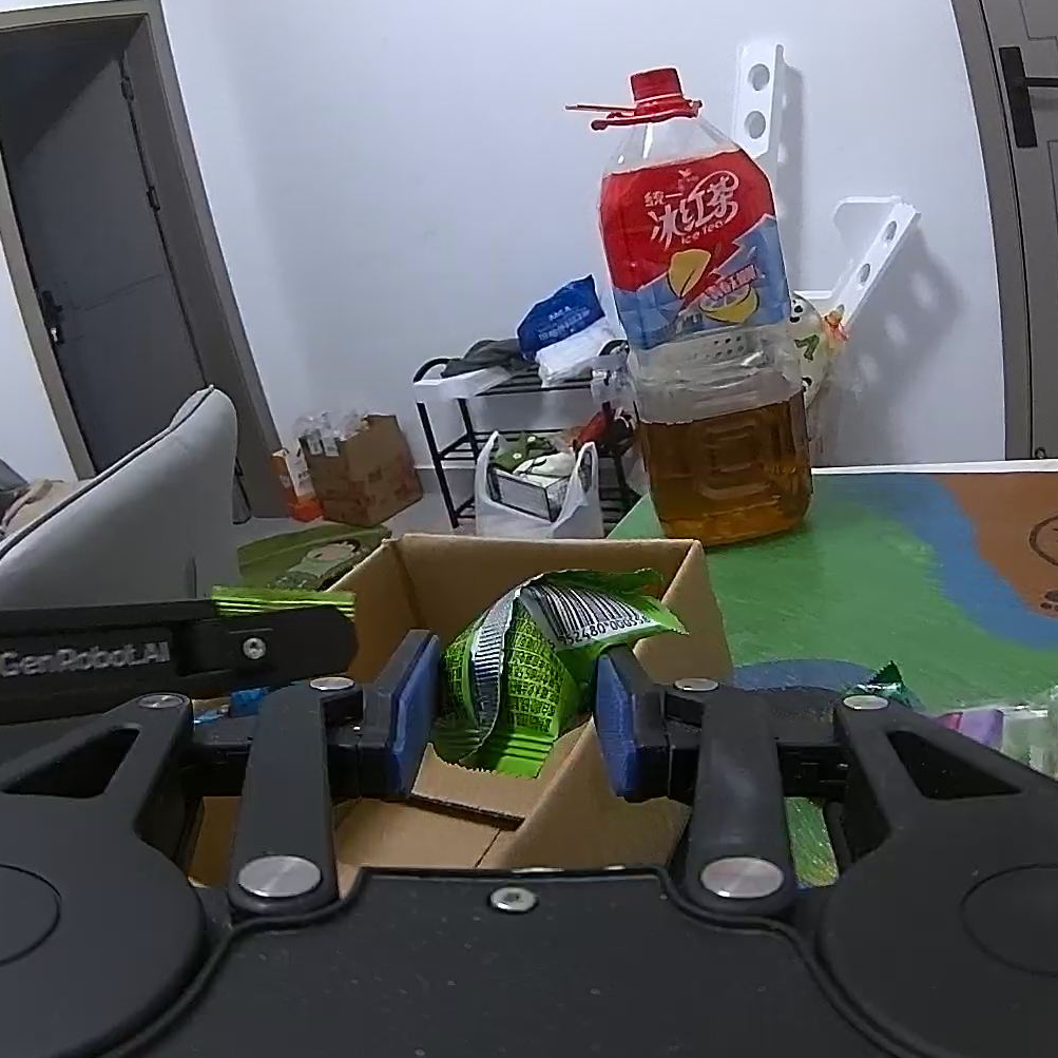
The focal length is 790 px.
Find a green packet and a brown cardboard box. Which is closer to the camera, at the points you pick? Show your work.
Green packet: pixel (522, 672), depth ≈ 13.0 cm
Brown cardboard box: pixel (364, 482), depth ≈ 256.5 cm
Compare the depths: 13.0 < 256.5
Answer: green packet
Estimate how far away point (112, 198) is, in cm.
254.5
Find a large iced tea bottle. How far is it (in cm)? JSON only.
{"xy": [687, 202], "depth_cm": 41.7}
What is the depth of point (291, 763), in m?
0.076
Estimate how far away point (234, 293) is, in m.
2.645
